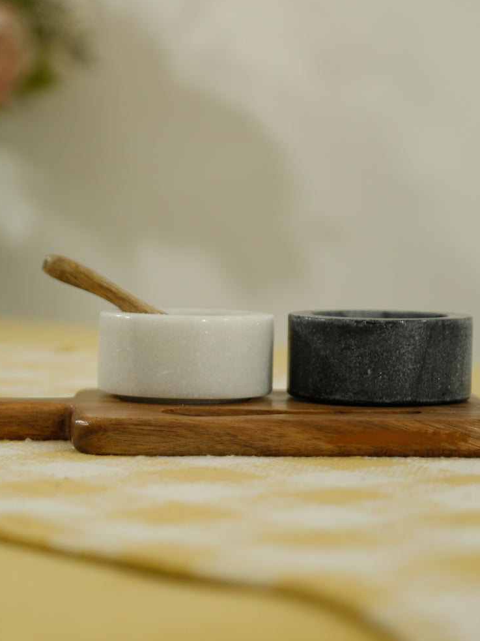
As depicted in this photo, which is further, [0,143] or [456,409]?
[0,143]

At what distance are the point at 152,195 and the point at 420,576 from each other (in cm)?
158

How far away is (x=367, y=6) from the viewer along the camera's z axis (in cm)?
166

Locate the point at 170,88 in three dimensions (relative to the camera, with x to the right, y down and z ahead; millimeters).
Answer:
(-127, -419, 1845)

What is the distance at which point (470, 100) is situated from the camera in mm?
1590

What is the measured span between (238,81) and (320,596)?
1.55 metres

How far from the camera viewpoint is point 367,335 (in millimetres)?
635

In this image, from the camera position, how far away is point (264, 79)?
5.79 feet

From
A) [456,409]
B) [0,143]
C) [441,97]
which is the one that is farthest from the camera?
[0,143]

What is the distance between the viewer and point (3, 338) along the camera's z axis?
1372 mm

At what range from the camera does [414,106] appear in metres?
1.64

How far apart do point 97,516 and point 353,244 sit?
1.34 meters

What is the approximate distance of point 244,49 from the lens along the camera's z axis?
1779mm

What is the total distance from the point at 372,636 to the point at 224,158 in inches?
61.0

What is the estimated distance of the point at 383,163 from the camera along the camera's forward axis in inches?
65.9

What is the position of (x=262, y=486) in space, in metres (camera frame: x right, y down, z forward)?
(0.01, 0.08, 0.49)

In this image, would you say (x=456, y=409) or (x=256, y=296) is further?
(x=256, y=296)

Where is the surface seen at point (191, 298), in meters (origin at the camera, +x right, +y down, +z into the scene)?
(-0.09, -0.04, 1.85)

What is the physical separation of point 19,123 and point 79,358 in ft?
3.35

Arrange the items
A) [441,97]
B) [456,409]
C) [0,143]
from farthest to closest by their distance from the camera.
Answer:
[0,143] → [441,97] → [456,409]

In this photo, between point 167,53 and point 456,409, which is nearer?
point 456,409

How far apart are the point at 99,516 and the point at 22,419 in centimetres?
22

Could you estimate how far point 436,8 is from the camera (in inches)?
63.3
